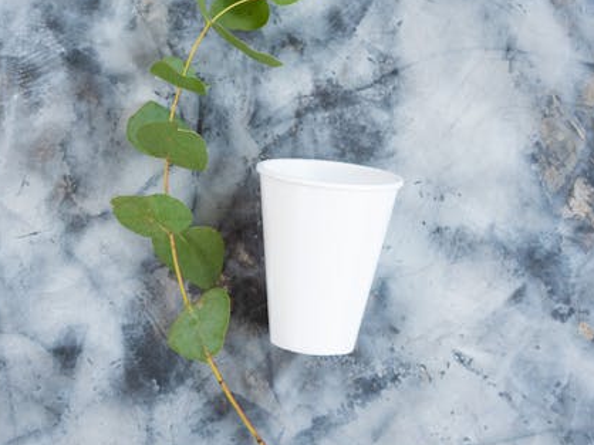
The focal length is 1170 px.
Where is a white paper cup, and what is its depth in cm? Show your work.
Pixel: (321, 249)
Opposite edges: (310, 354), (330, 161)
Span in pixels = √((330 - 310)² + (354 - 161)²) = 194 px
Actual span ≈ 9.6 cm
Distance = focal length × actual span / span in pixels = 1170 × 9.6 / 194 = 57.9 cm
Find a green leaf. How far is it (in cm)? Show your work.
Pixel: (152, 215)
Opposite edges: (112, 208), (192, 219)
Span in pixels = √((192 - 112)² + (219 - 208)²) = 81 px
Actual span ≈ 4.0 cm
Distance = focal length × actual span / span in pixels = 1170 × 4.0 / 81 = 57.8 cm
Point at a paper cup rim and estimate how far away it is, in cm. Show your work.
Pixel: (328, 174)
Opposite edges: (257, 167), (402, 182)
Span in pixels = √((402 - 257)² + (182 - 167)²) = 146 px
Actual span ≈ 7.8 cm
Distance = focal length × actual span / span in pixels = 1170 × 7.8 / 146 = 62.5 cm
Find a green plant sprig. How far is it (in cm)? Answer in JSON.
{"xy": [192, 154], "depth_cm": 58.5}
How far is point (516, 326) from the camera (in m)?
0.647
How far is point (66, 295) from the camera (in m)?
0.629
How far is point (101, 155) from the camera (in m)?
0.628
